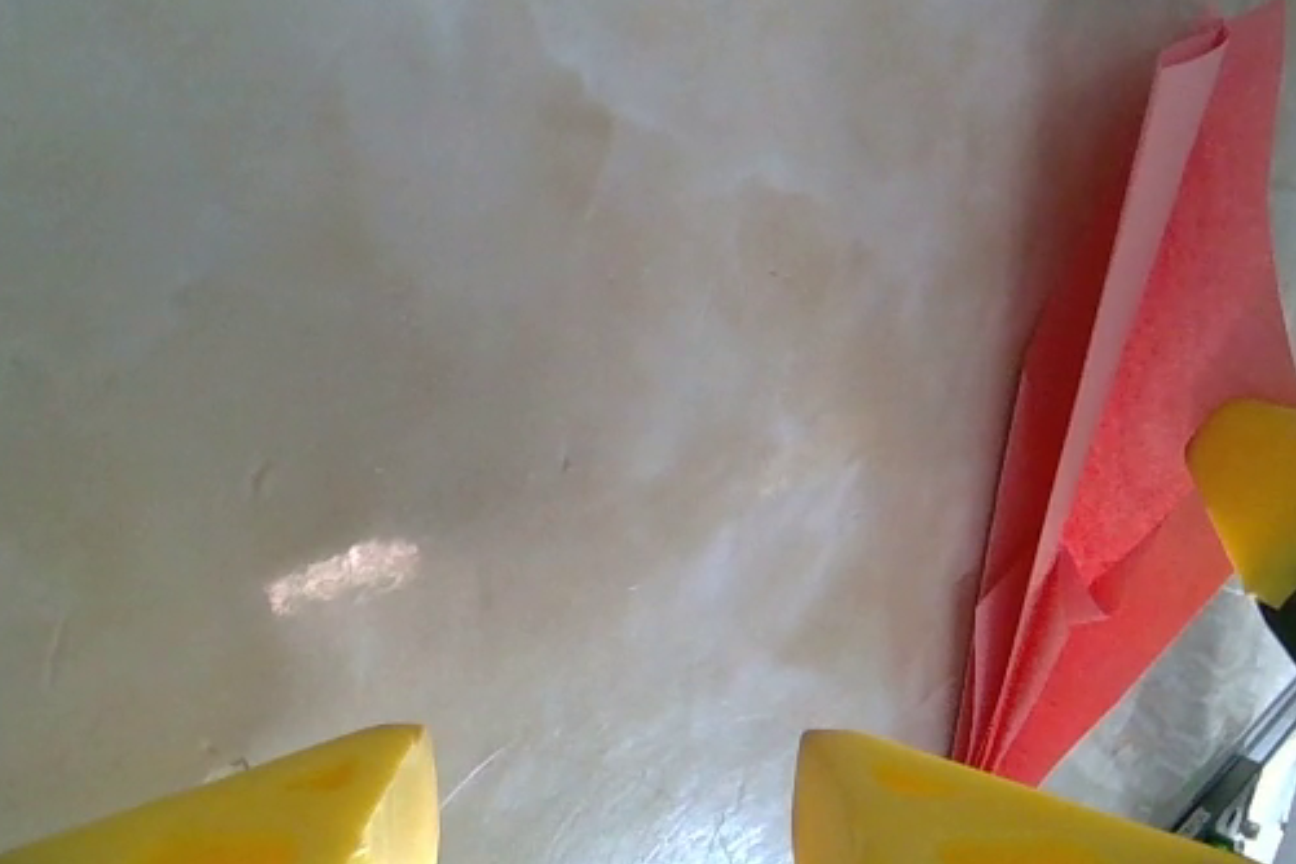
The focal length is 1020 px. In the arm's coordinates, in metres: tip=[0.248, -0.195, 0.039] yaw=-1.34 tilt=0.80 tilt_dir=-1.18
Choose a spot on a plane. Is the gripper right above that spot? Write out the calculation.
Plane: at (1142, 428)
Where the gripper would land: (440, 660)
Offset right in the picture ≈ 0.157 m
Offset up in the picture ≈ -0.008 m, after correcting for the viewing angle (in raw pixels, the point is above the landing spot)
Picture right, in the arm's axes = (cos(yaw), sin(yaw)) = (cos(-1.34), sin(-1.34)) = (0.229, -0.973)
Picture up, in the arm's axes = (-sin(yaw), cos(yaw)) = (0.973, 0.229)
Move = offset right · picture right + offset up · picture up = 0.157 · (0.229, -0.973) + (-0.008) · (0.973, 0.229) = (0.028, -0.155) m
Target = tip + move = (0.248, -0.195) + (0.028, -0.155) = (0.276, -0.350) m
Distance to move = √(0.028² + (-0.155)²) = 0.158 m
Lined up (within 0.02 m)? 0.158 ≥ 0.02, so no
